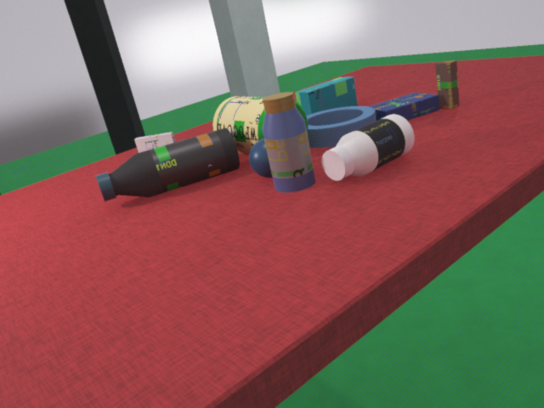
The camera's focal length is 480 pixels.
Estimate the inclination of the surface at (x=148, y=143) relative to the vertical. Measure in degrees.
0

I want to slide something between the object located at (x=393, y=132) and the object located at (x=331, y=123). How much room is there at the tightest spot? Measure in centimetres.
7

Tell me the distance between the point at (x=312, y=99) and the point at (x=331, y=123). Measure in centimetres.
7

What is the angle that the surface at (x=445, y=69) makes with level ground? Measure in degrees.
90

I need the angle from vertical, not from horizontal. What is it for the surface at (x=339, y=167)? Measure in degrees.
1

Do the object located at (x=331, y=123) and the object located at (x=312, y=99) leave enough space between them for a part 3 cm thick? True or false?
true

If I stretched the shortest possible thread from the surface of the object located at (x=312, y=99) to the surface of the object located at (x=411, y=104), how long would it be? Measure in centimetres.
9

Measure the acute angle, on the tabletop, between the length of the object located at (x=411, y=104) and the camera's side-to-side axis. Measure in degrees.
23

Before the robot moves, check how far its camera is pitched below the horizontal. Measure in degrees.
21

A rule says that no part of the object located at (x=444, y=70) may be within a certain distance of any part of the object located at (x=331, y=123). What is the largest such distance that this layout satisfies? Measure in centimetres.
9

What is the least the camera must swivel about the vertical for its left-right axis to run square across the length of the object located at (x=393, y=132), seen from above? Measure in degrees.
55

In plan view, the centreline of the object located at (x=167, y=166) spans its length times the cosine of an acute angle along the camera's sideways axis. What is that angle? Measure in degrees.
23

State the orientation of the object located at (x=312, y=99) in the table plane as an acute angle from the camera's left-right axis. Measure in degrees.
36

